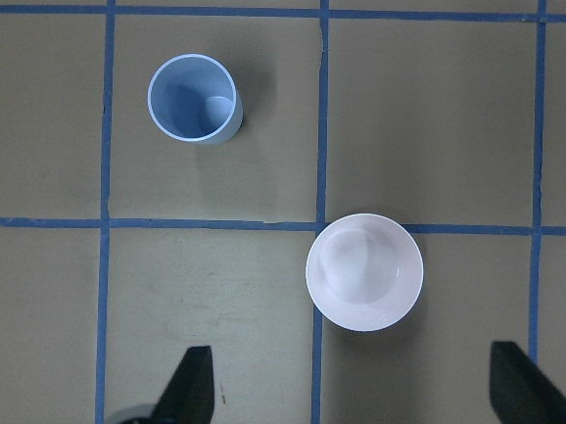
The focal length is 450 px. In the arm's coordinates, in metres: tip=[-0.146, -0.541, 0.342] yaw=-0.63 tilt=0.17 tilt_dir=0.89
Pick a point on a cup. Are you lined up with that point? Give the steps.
Cup: at (194, 100)
Spot straight below the gripper: (324, 260)
Offset right in the image ≈ -0.138 m
Offset up in the image ≈ 0.177 m
Image right, in the arm's axes = (cos(yaw), sin(yaw)) = (cos(-0.63), sin(-0.63)) = (0.808, -0.589)
Image up, in the arm's axes = (-sin(yaw), cos(yaw)) = (0.589, 0.808)
Move = offset right × image right + offset up × image up = -0.138 × (0.808, -0.589) + 0.177 × (0.589, 0.808) = (-0.007, 0.224) m
Goal = tip + move = (-0.146, -0.541) + (-0.007, 0.224) = (-0.153, -0.317) m
Distance to move = √((-0.007)² + 0.224²) = 0.224 m
Lined up (within 0.02 m)? 0.224 ≥ 0.02, so no
